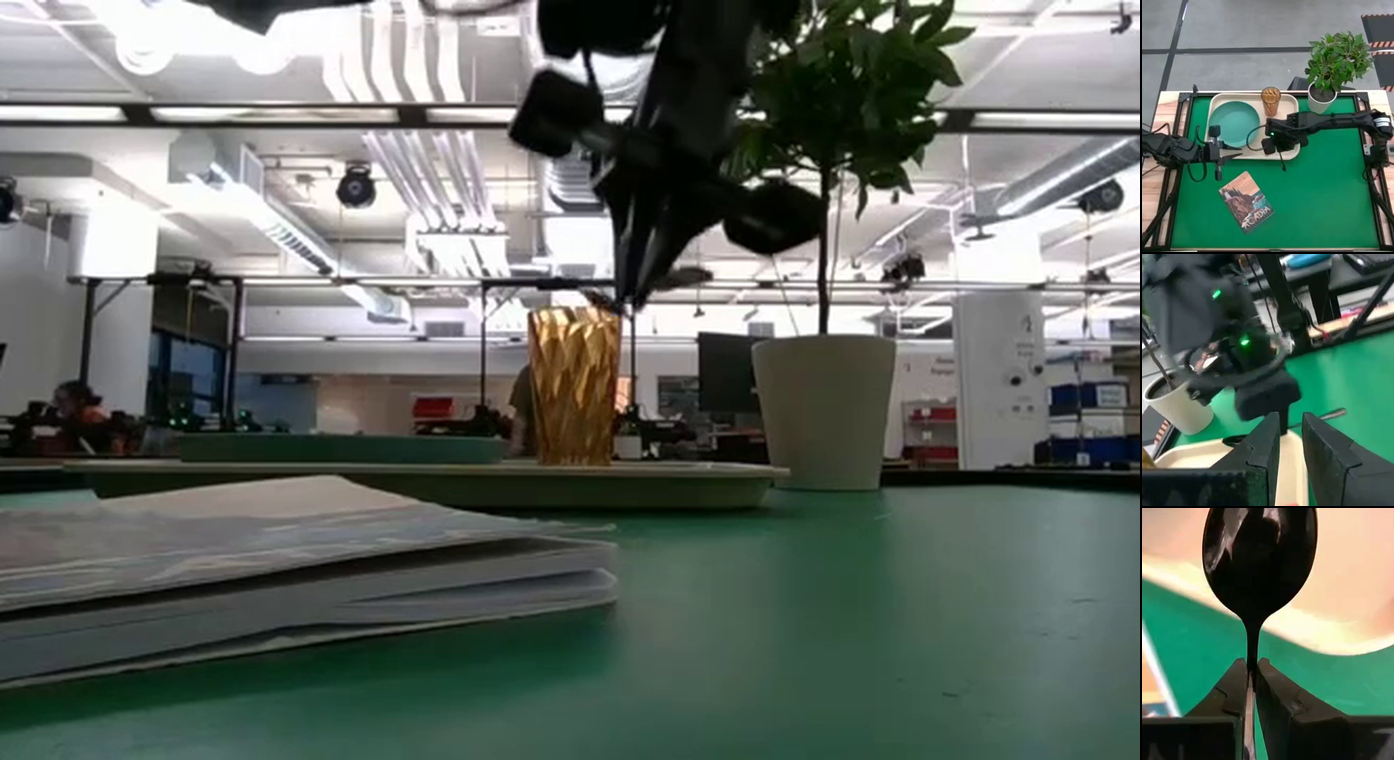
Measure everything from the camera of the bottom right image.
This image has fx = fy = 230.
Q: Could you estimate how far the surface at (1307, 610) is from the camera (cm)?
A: Its depth is about 22.2 cm.
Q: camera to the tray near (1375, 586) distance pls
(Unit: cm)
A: I'd say 20.9 cm.
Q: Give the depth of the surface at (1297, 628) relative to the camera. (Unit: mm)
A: That's 218 mm.
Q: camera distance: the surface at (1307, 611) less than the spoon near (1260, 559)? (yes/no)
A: no
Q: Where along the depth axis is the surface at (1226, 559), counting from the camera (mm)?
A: Looks like 88 mm.
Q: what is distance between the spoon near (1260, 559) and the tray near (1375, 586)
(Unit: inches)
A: I'd say 6.0 in.
